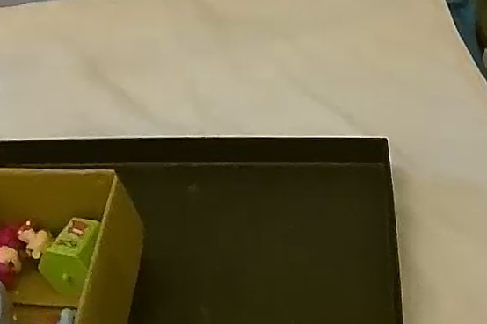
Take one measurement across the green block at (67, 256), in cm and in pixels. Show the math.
Actual size ≈ 6.1 cm
Endpoints: (56, 287), (81, 219)
Size in the image = √((81 − 56)² + (287 − 219)²) = 72 px
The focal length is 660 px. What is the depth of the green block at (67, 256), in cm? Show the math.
Distance from the camera = focal length × actual size ÷ size in the image = 660 × 6.1 ÷ 72 = 55.9 cm
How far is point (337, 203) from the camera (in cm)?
60.9
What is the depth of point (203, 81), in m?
0.769
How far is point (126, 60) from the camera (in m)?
0.813
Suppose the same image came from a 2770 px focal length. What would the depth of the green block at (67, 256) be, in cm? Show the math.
Distance from the camera = focal length × actual size ÷ size in the image = 2770 × 6.1 ÷ 72 = 234.7 cm
